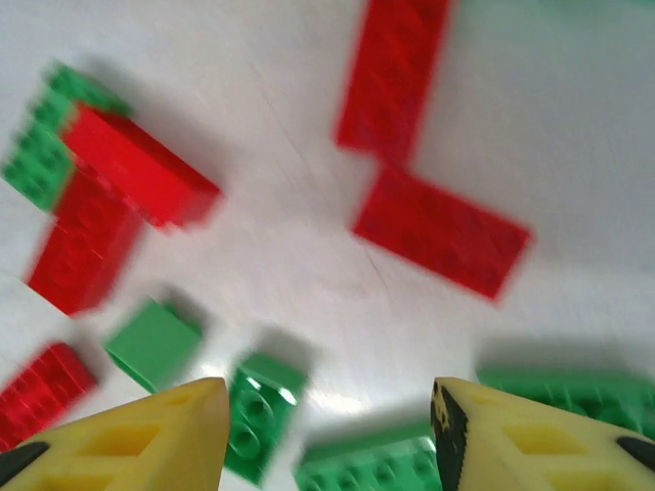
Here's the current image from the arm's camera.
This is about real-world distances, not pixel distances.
- measured distance pixel 373,297 to pixel 308,366: 5 cm
- pixel 373,297 distance from viewpoint: 18 cm
- pixel 614,333 camera distance: 16 cm
- pixel 602,59 distance to camera: 15 cm
- depth of pixel 308,366: 19 cm
- camera depth of pixel 204,233: 19 cm
- distance camera to pixel 553,300: 16 cm
